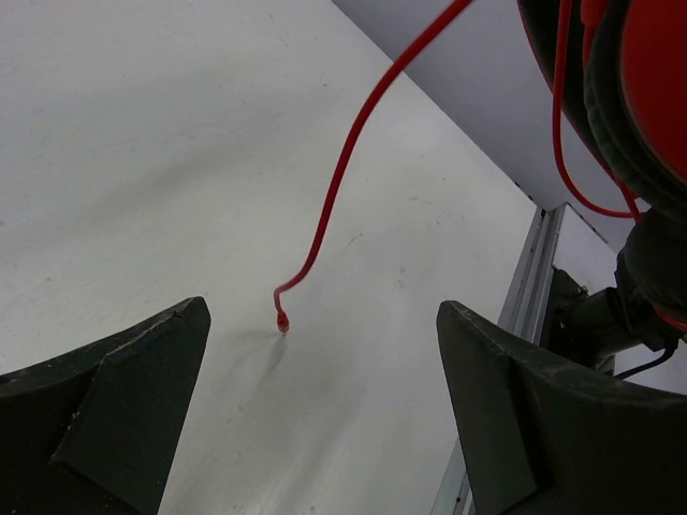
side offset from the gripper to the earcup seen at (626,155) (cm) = right 7.8
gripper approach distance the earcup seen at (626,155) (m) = 0.006
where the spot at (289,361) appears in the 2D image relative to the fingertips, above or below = below
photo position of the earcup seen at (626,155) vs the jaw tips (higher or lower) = higher
